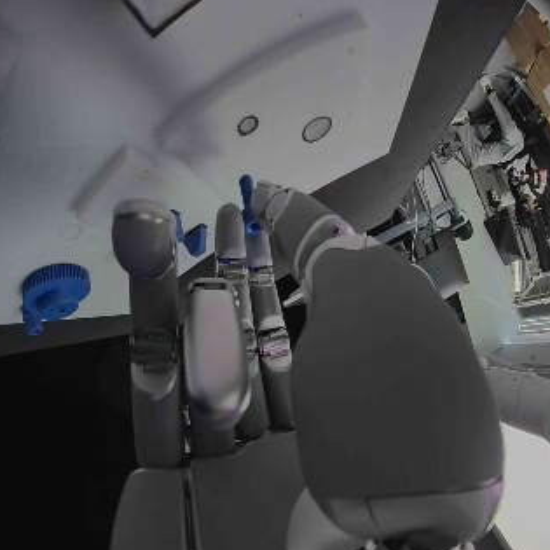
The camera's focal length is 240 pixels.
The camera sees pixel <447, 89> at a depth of 15.4 cm.
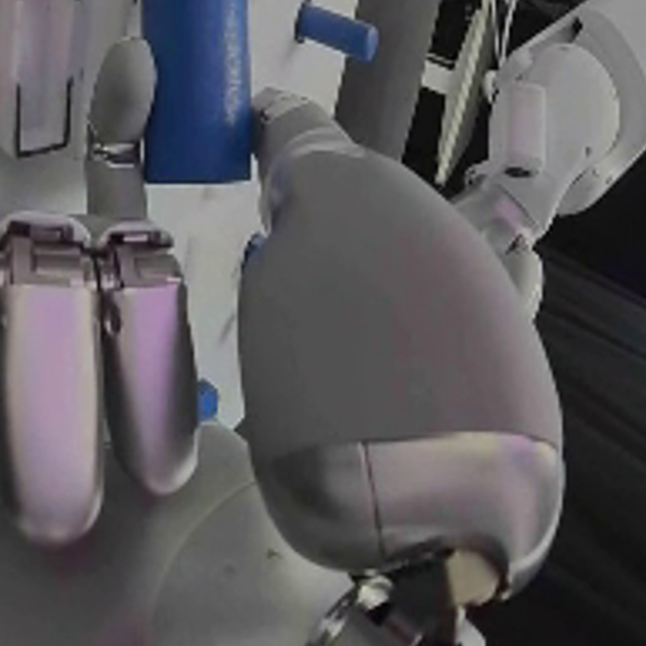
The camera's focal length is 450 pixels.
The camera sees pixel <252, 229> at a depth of 27.6 cm.
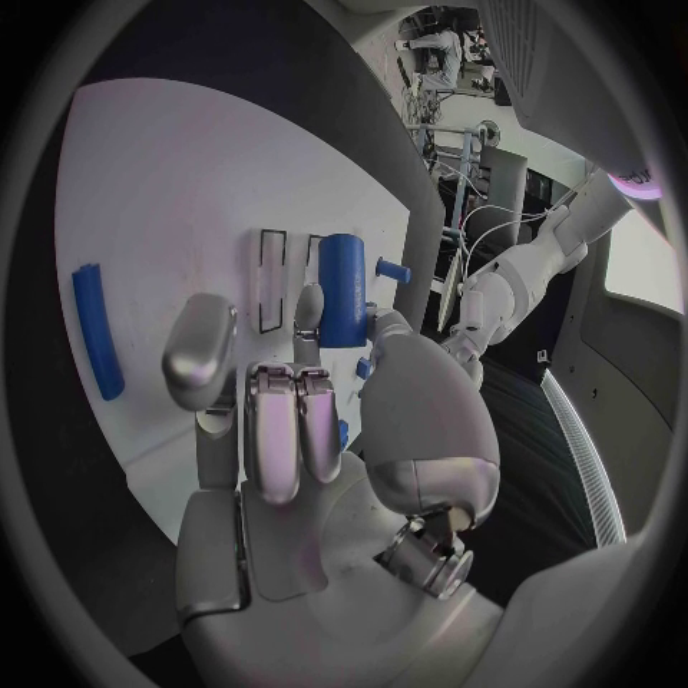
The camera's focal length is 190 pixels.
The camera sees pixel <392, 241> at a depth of 26.4 cm.
